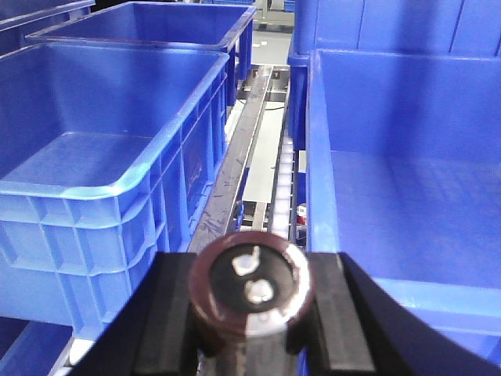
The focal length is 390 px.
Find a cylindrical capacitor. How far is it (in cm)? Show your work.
Pixel: (251, 283)
Edges: (192, 303), (311, 303)
Apparent span = 311 - 192 = 119 px
Physical span ≈ 2.6 cm
Depth = focal length · physical span / apparent span = 390 · 2.6 / 119 = 8.5 cm
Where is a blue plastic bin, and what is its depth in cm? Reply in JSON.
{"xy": [173, 25], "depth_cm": 96.1}
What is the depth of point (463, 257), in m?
0.442
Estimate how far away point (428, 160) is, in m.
0.621
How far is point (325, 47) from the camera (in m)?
0.581
